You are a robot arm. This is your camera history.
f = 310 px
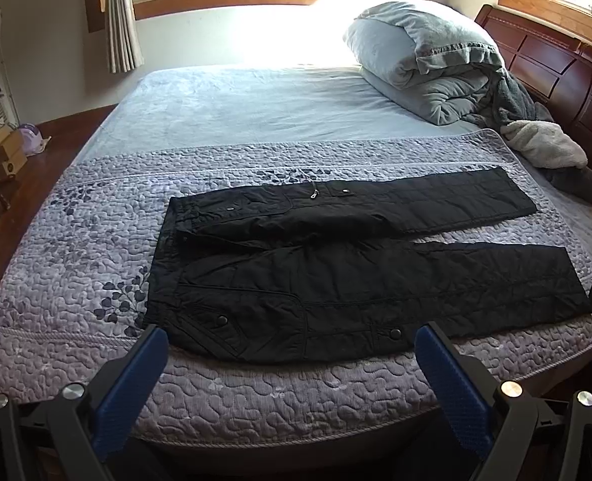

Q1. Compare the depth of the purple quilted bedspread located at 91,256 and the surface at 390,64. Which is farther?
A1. The surface at 390,64

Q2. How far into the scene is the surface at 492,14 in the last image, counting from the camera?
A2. Roughly 1.210 metres

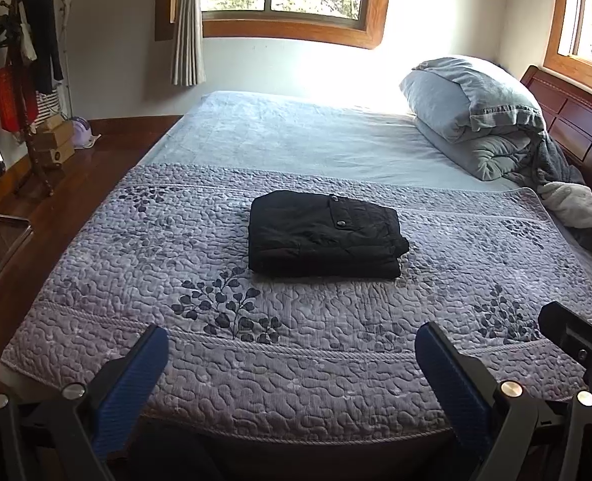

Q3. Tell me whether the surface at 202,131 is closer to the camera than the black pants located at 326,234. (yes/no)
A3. No

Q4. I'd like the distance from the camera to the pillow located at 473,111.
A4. Roughly 1.028 metres

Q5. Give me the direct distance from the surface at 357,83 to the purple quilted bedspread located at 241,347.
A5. Roughly 2.141 metres

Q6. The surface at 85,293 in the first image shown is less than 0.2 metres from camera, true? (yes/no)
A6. No

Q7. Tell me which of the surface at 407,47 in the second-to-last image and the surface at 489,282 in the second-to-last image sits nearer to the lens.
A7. The surface at 489,282 in the second-to-last image

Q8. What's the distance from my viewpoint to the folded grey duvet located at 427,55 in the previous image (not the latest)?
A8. Roughly 0.920 metres

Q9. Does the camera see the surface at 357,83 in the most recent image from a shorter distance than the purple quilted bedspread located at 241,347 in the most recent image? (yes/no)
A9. No

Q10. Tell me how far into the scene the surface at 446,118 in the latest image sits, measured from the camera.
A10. Roughly 1.133 metres

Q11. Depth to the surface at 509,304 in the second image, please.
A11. Roughly 0.589 metres

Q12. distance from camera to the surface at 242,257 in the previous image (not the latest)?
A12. Roughly 0.528 metres

